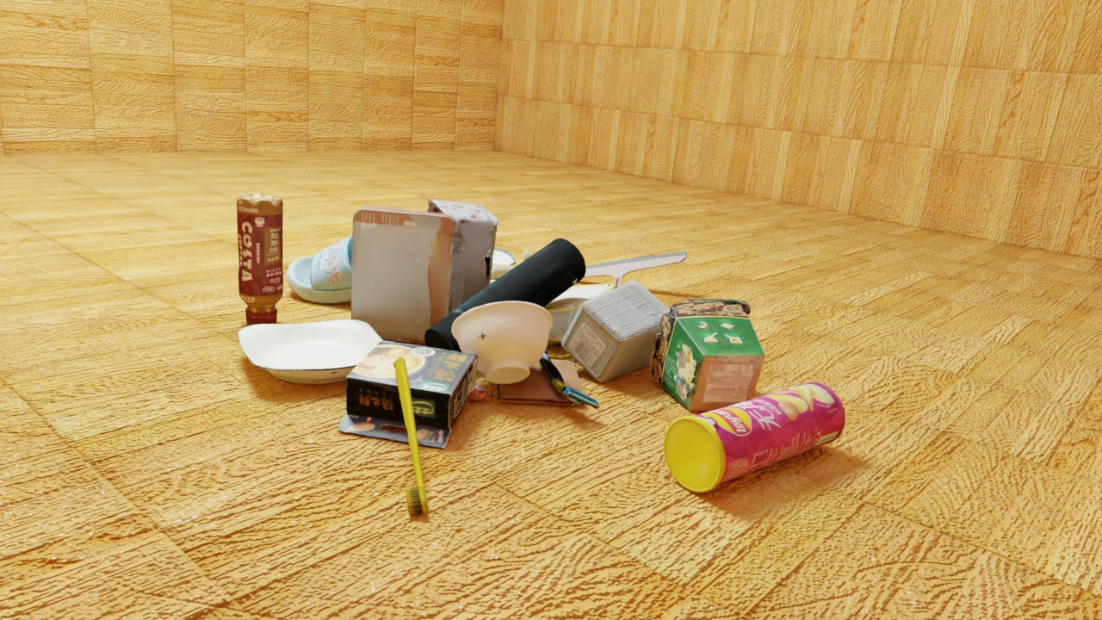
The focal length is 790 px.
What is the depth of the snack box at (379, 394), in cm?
82.7
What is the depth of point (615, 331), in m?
0.966
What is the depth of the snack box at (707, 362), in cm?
95.3
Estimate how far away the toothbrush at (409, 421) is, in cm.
72.3
